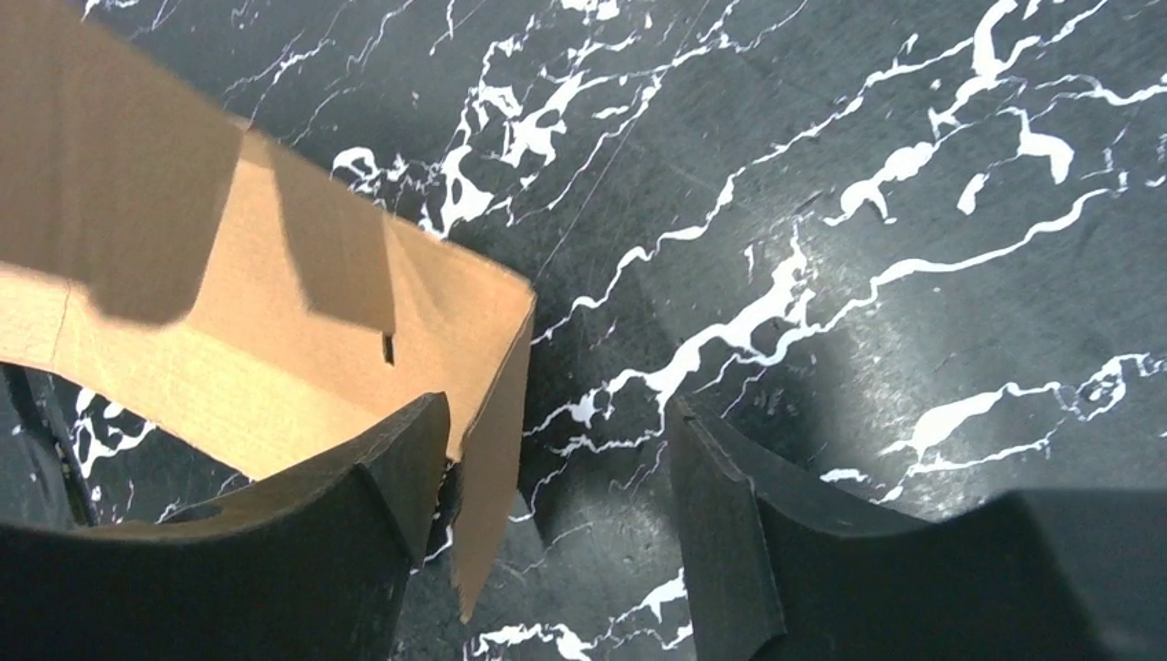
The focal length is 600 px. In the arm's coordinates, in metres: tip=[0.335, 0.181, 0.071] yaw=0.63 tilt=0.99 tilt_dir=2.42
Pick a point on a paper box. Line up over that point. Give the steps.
Paper box: pixel (293, 338)
Where the gripper would land: (611, 400)
Offset right in the image ≈ -0.125 m
Offset up in the image ≈ 0.024 m
Image right, in the arm's axes = (cos(yaw), sin(yaw)) = (cos(0.63), sin(0.63)) = (0.808, 0.589)
Image up, in the arm's axes = (-sin(yaw), cos(yaw)) = (-0.589, 0.808)
Move = offset right * image right + offset up * image up = -0.125 * (0.808, 0.589) + 0.024 * (-0.589, 0.808) = (-0.115, -0.054) m
Goal = tip + move = (0.335, 0.181) + (-0.115, -0.054) = (0.220, 0.127) m
Length of the move = sqrt((-0.115)^2 + (-0.054)^2) = 0.127 m
Lined up to begin with (within 0.02 m)? 0.127 >= 0.02, so no
